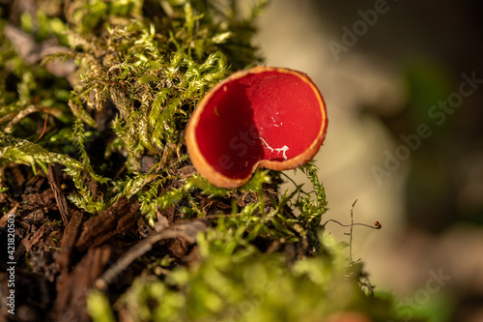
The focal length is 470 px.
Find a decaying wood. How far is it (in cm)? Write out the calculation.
Pixel: (148, 245)
Endpoints: (96, 281), (202, 220)
Size in pixels = sqrt((202 - 96)^2 + (281 - 220)^2) = 122 px
Real size ≈ 2.7 cm
Distance from the camera = focal length * real size / size in pixels = 470 * 2.7 / 122 = 10.4 cm
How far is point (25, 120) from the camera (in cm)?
13.7
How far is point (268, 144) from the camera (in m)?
0.123
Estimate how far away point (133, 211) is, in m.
0.117
